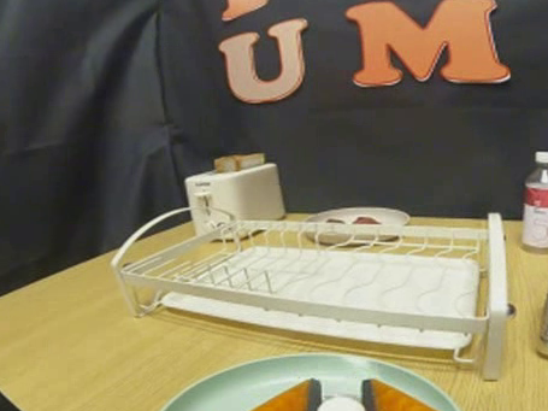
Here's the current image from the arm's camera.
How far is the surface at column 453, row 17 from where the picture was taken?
0.687 meters
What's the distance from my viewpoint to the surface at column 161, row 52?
1.129 meters
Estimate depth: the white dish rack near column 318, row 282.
0.505 meters
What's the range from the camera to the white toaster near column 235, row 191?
0.736 meters
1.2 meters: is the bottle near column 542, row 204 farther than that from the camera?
No
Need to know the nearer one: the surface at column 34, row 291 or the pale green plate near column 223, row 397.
The pale green plate near column 223, row 397
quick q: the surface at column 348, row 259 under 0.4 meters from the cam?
No
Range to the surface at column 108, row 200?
1.105 meters
